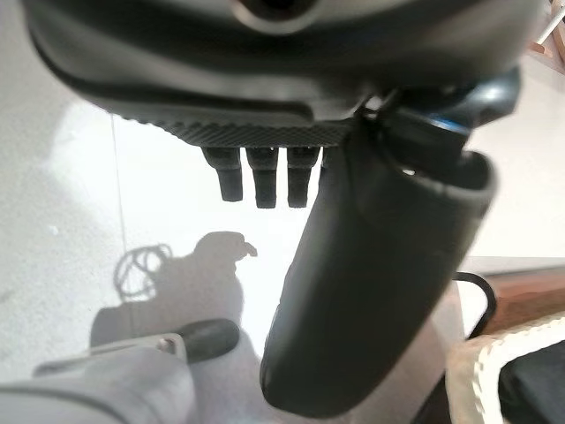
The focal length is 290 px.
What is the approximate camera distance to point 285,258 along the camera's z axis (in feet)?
2.036

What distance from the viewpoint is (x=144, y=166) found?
60.5 cm

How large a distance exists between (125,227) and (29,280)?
170 millimetres

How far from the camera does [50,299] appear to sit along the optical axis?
492 millimetres

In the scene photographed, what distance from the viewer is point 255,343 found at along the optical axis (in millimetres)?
552

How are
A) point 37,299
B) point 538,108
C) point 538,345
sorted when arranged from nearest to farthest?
point 538,345 → point 37,299 → point 538,108

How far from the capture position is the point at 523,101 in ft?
3.317

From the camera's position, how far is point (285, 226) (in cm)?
64.4

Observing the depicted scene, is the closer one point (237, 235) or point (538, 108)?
point (237, 235)

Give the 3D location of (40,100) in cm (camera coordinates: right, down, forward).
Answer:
(-51.7, -22.5, 59.1)

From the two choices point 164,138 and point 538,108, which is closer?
point 164,138

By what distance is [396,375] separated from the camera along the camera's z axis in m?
0.572

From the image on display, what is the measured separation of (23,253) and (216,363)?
0.394 meters

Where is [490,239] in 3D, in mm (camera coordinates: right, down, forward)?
(549, 86, 780)

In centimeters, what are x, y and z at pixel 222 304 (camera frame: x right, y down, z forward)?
(-13.0, 18.8, 56.1)

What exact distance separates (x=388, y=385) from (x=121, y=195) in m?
0.651

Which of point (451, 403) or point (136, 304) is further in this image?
point (136, 304)

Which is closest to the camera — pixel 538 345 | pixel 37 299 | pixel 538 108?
pixel 538 345

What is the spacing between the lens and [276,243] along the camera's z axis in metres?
0.627

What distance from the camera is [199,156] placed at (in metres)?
0.644

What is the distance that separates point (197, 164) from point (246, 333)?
37.0cm

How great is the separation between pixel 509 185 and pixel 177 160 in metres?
0.942

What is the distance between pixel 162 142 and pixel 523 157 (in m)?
1.076
